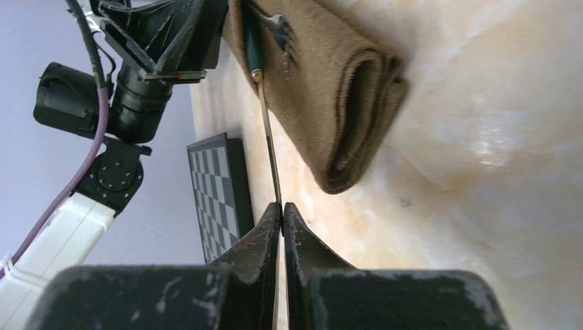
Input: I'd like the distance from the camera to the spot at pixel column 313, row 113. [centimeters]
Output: 15.6 centimeters
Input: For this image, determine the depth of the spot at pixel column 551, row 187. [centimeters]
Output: 8.7 centimeters
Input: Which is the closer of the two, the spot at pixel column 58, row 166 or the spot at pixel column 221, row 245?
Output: The spot at pixel column 221, row 245
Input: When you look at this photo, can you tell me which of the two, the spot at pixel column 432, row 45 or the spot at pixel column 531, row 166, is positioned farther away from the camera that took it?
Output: The spot at pixel column 432, row 45
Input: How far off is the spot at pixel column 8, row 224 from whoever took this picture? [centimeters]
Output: 53.8 centimeters
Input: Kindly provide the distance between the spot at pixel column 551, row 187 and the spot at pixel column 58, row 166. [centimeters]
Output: 70.0 centimeters
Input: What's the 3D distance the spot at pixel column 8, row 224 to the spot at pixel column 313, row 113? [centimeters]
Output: 66.7 centimeters
